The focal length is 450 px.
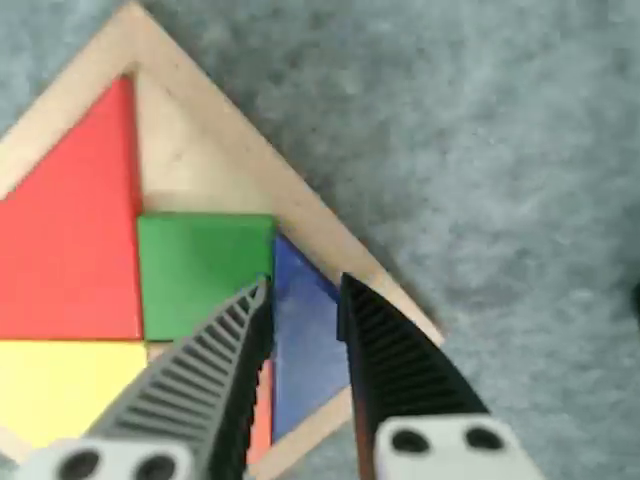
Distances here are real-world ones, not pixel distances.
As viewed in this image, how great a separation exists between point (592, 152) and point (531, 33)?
3.6 centimetres

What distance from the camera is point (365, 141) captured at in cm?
11.8

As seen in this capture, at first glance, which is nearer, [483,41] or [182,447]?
[182,447]

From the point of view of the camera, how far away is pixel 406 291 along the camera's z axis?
0.439 ft

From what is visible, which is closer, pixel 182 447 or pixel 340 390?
pixel 182 447

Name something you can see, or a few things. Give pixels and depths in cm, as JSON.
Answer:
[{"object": "tray", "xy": [301, 212], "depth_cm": 12.2}]

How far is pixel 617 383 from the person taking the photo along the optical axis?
146 millimetres

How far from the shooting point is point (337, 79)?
0.11 meters

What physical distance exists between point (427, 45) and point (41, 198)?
10.4 cm

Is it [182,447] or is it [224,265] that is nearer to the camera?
[182,447]

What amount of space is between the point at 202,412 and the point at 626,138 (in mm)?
122

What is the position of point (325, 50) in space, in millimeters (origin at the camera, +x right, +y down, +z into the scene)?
(4, -45, 110)

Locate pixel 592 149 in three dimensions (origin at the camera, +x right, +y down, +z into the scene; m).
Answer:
(0.074, -0.023, 0.119)

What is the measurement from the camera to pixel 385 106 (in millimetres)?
115

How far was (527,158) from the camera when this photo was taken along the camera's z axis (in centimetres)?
12.0

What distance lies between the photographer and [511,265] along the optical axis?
131 millimetres

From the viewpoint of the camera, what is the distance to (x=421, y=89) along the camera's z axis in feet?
0.37
